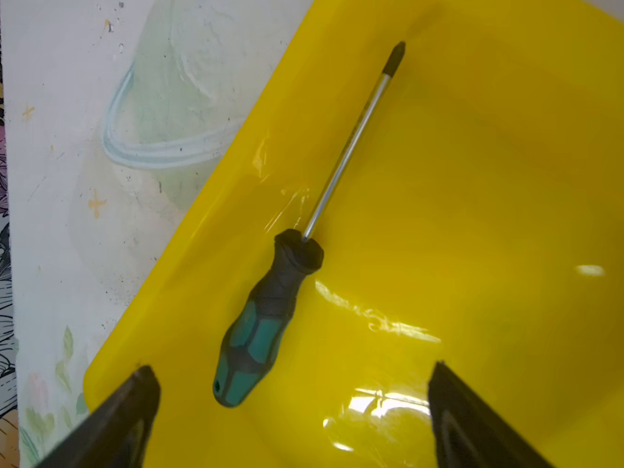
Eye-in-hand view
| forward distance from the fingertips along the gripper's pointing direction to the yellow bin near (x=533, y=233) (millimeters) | 54 |
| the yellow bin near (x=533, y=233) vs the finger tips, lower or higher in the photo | higher |
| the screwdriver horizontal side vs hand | left |
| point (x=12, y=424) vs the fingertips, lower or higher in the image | lower |
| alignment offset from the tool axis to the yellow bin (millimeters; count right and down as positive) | 107, -13 |
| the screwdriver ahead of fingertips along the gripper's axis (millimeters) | 56 |
